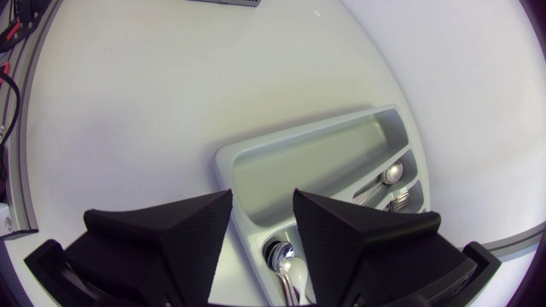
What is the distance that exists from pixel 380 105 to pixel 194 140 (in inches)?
16.21

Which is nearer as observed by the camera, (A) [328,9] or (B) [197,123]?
(B) [197,123]

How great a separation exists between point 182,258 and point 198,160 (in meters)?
0.140

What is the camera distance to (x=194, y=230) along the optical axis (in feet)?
0.227

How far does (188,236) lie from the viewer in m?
0.063

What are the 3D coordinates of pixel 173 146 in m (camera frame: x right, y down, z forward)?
(-0.093, 0.003, 0.182)

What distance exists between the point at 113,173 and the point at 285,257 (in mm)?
195

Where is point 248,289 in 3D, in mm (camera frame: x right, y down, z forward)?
(-18, 157, 166)

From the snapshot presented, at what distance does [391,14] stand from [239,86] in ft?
2.104

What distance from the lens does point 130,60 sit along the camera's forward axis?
182 mm

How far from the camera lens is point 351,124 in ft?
0.937

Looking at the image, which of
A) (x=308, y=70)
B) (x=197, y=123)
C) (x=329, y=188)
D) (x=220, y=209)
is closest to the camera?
(x=220, y=209)

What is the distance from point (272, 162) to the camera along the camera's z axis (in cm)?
22.2

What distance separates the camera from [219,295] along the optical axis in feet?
0.497

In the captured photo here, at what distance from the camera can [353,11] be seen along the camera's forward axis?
565 mm

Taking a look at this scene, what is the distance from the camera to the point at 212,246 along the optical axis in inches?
3.58

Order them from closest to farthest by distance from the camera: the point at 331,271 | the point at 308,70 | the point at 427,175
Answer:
the point at 331,271, the point at 308,70, the point at 427,175

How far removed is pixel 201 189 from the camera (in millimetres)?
182

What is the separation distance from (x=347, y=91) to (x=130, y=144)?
36.3 cm

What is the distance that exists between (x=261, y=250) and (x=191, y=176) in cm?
9.8

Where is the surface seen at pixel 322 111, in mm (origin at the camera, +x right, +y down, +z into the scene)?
(88, -51, 291)

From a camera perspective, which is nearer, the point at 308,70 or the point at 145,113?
the point at 145,113

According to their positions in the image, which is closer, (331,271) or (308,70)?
(331,271)
